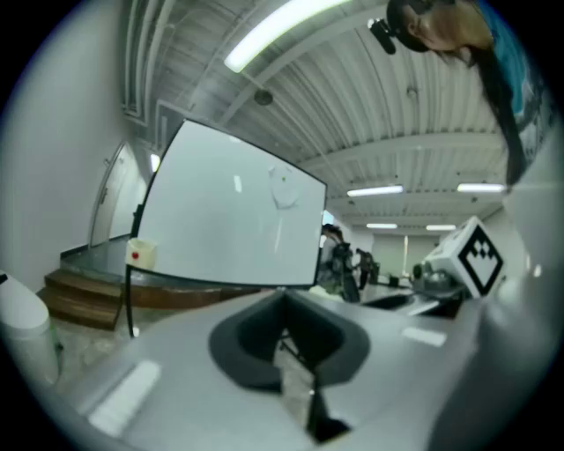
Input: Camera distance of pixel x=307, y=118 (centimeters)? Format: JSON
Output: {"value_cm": 162.5}
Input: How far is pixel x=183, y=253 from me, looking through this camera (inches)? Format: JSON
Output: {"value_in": 23.0}
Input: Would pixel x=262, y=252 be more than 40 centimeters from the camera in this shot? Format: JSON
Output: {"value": true}
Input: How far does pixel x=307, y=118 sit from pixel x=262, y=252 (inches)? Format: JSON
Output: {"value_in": 78.0}
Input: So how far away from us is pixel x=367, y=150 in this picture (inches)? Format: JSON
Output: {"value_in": 70.2}
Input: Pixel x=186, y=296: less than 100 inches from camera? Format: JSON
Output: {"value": true}
